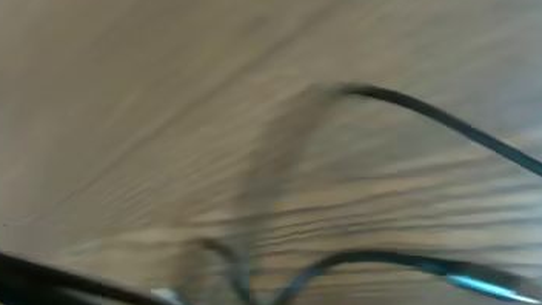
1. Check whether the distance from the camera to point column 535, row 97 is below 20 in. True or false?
True.
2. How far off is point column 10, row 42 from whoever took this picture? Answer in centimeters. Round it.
70 cm.
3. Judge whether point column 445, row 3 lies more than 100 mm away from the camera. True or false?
True.
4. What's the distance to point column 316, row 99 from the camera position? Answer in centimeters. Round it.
28 cm.
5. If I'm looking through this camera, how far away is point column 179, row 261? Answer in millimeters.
331 mm.
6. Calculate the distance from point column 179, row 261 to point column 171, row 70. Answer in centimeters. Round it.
15 cm.
